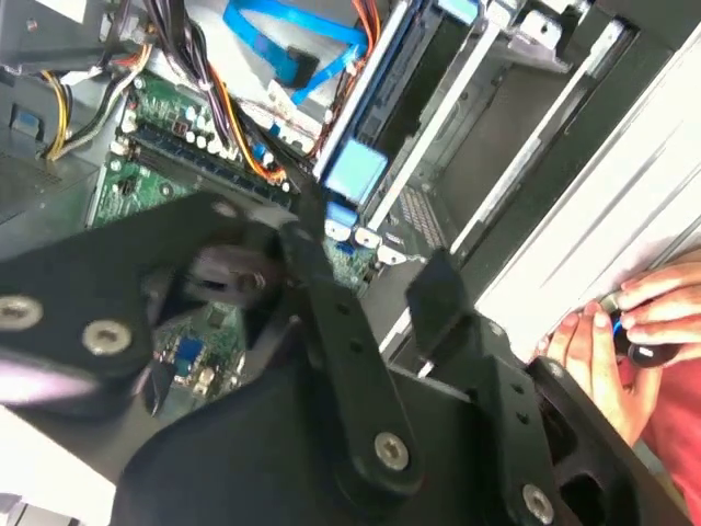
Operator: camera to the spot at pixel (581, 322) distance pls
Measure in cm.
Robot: Estimated at 43.1 centimeters.
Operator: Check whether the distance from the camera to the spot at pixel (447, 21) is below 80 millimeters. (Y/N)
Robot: N
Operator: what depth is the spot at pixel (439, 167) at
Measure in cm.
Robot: The depth is 36.7 centimeters.
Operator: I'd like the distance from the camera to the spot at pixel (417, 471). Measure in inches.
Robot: Somewhere near 2.6 inches.
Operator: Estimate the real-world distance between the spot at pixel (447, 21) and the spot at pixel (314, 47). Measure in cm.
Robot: About 17.3 centimeters, straight-line.
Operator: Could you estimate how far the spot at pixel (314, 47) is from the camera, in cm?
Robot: I'd say 33.2 centimeters.
